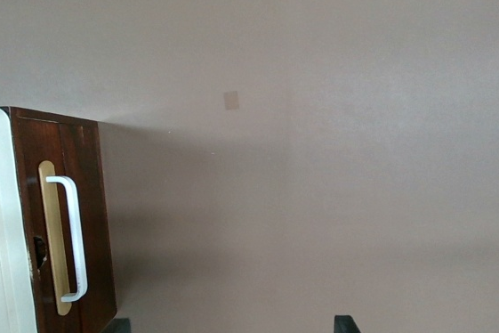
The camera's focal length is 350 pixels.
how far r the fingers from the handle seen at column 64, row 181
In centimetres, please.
37.0
